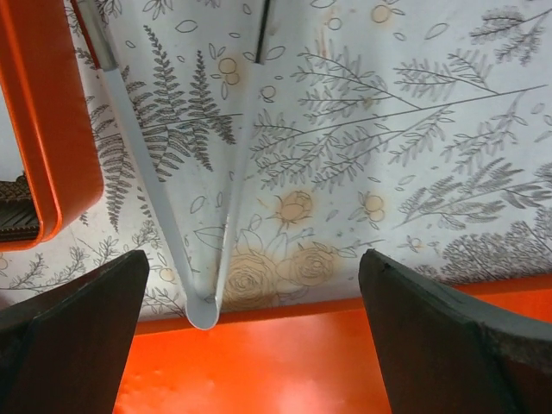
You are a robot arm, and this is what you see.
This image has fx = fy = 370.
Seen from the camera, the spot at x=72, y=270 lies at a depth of 22.0 centimeters.
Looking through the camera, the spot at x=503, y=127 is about 20.7 centimeters away.
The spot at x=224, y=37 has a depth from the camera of 18.4 centimeters.
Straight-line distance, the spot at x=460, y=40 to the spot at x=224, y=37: 11.7 centimeters.
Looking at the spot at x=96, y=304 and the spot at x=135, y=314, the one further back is the spot at x=135, y=314.
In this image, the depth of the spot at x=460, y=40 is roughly 19.1 centimeters.
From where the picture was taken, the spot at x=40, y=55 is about 14.8 centimeters away.
